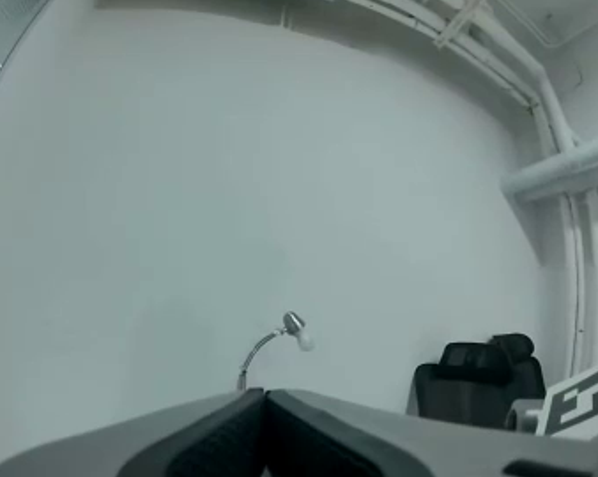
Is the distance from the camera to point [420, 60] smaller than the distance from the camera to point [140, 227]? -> No
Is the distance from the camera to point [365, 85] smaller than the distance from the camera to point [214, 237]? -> No
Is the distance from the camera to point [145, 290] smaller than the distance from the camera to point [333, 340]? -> Yes
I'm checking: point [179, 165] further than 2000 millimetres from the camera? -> No
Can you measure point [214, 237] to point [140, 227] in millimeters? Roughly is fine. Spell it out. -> Two hundred ninety-two millimetres
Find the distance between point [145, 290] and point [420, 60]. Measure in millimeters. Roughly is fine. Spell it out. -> Two thousand two hundred forty-four millimetres
